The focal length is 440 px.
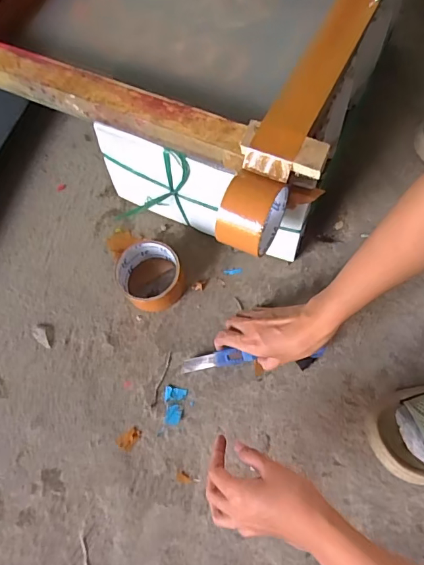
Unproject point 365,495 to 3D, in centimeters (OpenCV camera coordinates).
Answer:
(17.9, 24.4, 48.1)

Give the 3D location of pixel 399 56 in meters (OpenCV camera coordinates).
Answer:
(0.307, -0.360, 0.683)

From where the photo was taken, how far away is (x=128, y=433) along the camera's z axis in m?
0.542

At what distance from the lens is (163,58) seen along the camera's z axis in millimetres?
554

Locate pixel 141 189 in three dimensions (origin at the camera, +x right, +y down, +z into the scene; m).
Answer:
(-0.089, -0.126, 0.615)

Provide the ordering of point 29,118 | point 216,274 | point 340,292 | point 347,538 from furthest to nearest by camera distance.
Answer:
point 29,118, point 216,274, point 340,292, point 347,538

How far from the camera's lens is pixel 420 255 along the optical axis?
34.8 centimetres

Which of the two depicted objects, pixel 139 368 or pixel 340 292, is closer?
pixel 340 292

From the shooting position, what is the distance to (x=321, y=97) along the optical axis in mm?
456

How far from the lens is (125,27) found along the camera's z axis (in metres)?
0.570

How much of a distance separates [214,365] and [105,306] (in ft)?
0.555

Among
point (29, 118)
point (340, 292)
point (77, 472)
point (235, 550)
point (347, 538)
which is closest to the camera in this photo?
point (347, 538)

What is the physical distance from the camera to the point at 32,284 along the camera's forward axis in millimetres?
624

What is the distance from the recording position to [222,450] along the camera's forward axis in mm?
435

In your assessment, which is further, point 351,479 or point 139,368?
point 139,368

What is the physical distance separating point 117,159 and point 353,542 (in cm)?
48.6

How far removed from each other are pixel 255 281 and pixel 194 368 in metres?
0.141

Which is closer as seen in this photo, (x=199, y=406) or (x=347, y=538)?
(x=347, y=538)

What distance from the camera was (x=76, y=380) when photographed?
573 mm

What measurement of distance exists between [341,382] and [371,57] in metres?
0.422

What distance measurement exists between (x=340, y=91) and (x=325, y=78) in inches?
2.33

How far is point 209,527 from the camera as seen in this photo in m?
0.493

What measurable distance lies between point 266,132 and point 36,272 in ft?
1.233
